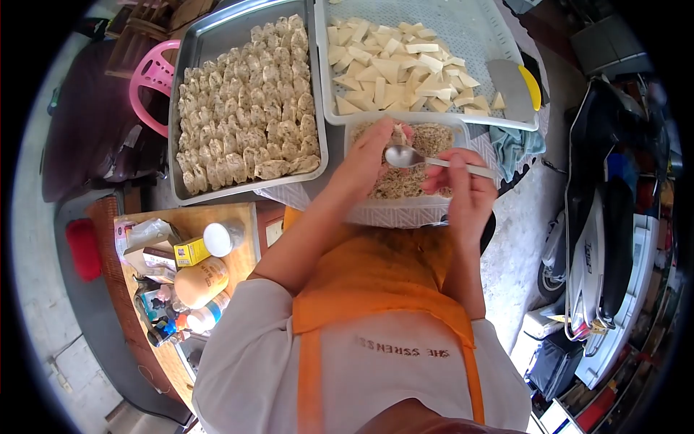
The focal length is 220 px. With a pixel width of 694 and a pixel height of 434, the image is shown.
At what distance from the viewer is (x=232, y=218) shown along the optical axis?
0.529m

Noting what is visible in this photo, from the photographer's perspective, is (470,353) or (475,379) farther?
(470,353)

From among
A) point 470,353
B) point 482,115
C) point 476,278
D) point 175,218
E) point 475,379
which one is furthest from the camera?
point 175,218

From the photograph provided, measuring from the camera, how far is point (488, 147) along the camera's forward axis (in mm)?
382

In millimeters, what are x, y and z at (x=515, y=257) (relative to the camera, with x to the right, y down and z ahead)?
(1048, 186, 1124)

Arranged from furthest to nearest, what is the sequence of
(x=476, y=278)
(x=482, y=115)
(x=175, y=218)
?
(x=175, y=218)
(x=482, y=115)
(x=476, y=278)

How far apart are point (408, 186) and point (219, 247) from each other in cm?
43.2

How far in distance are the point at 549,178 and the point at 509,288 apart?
2.627ft

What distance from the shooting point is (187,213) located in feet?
1.789

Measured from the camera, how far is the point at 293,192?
1.299ft

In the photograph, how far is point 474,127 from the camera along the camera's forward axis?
1.220ft

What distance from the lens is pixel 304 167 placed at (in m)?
0.346

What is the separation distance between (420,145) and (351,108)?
5.47 inches

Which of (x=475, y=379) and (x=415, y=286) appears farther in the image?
(x=415, y=286)

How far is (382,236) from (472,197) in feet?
0.863

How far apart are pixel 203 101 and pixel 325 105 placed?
0.263 metres

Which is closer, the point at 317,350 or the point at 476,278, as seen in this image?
the point at 317,350

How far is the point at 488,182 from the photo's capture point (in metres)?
0.210

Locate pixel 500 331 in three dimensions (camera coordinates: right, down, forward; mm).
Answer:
(1091, 755, 1219)

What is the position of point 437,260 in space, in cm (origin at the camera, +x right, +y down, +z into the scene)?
(19.3, 7.3, 46.8)

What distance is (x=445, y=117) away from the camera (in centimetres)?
32.4

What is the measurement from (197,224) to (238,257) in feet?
0.575

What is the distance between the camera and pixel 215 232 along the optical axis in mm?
446
